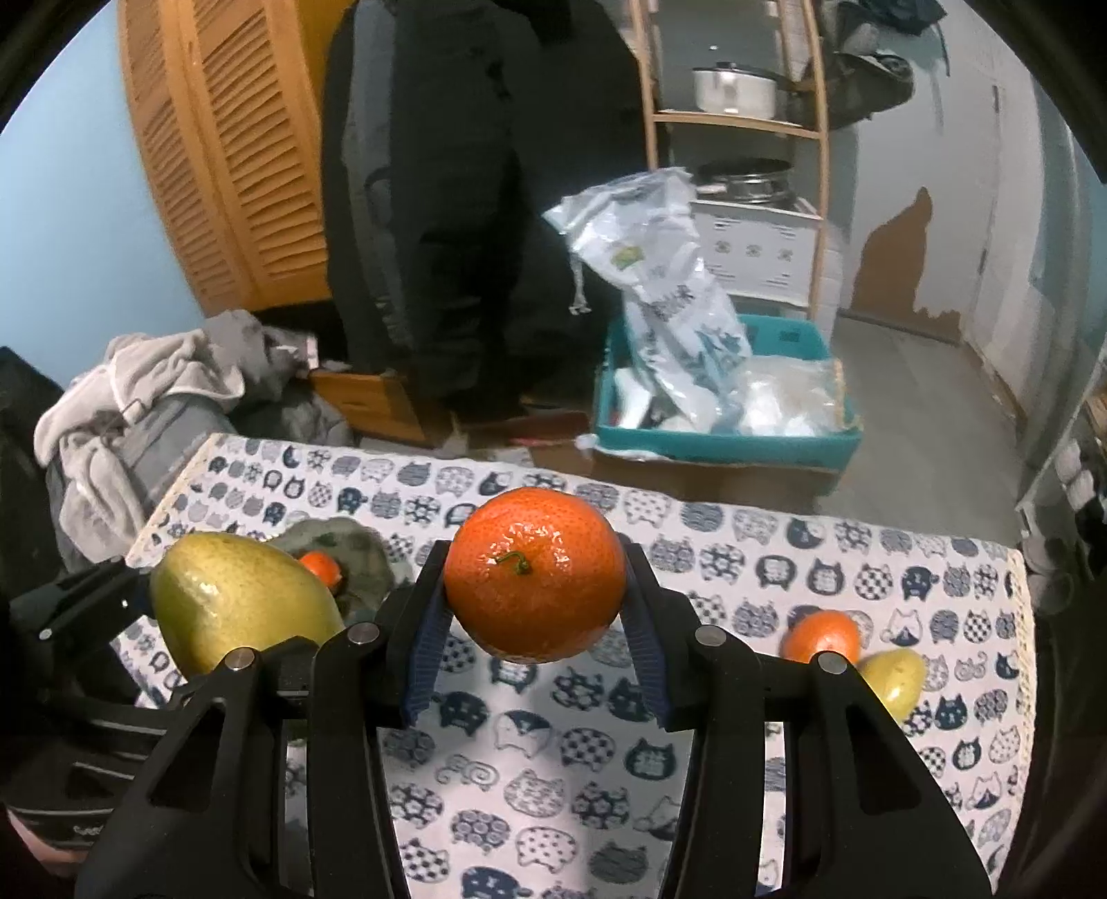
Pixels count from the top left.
<question>Give me the width of the large orange at <536, 575>, please.
A. 0.043 meters
B. 0.079 meters</question>
<answer>A</answer>
<question>Checking: how far is the large orange at <536, 575> from my camera right now?
A. 0.029 meters
B. 0.051 meters
C. 0.089 meters</question>
<answer>C</answer>
